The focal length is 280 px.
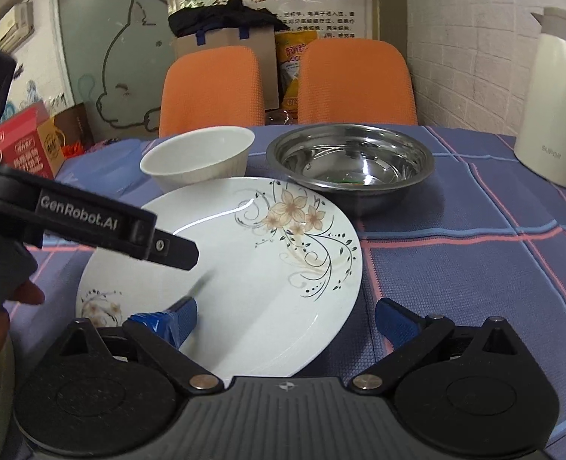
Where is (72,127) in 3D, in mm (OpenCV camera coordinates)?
(-1219, -592, 1189)

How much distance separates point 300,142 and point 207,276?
0.518ft

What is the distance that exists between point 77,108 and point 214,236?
1.693 meters

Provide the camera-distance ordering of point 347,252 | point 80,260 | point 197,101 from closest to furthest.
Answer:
point 347,252 < point 80,260 < point 197,101

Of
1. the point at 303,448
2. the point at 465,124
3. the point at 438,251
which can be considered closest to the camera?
the point at 303,448

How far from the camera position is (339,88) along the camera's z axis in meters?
0.755

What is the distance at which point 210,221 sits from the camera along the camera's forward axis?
0.221 meters

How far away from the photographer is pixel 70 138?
1.191m

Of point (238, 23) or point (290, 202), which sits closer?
point (290, 202)

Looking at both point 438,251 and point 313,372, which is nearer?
point 313,372

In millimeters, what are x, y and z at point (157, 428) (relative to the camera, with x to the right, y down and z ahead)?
(-23, 36, 38)

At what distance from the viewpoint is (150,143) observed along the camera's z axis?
437 millimetres

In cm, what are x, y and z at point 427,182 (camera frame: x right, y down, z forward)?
(15.1, -5.0, 26.2)

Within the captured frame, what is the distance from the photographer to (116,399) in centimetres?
4.3

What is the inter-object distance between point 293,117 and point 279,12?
51.4 cm

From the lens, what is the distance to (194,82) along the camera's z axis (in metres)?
0.764

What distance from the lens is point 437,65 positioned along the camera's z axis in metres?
0.753

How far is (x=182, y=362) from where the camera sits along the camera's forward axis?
6.2 centimetres

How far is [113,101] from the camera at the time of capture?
1270 mm

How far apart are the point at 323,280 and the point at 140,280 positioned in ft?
0.406

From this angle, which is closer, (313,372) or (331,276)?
(313,372)

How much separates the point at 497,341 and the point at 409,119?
2.789 ft

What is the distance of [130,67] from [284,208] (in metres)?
1.516
